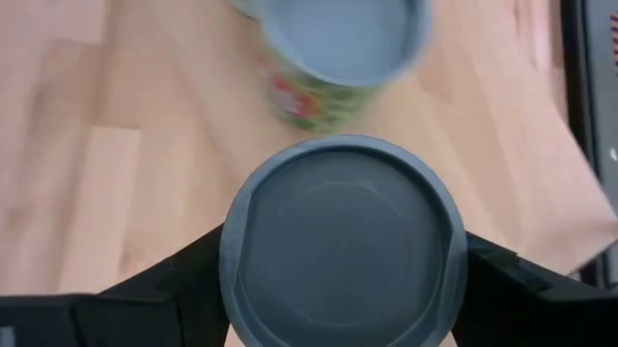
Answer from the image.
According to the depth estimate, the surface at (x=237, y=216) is 8.0 centimeters from the camera.
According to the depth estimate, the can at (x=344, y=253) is 8.4 centimeters from the camera.
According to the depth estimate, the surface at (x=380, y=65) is 11.9 centimeters from the camera.
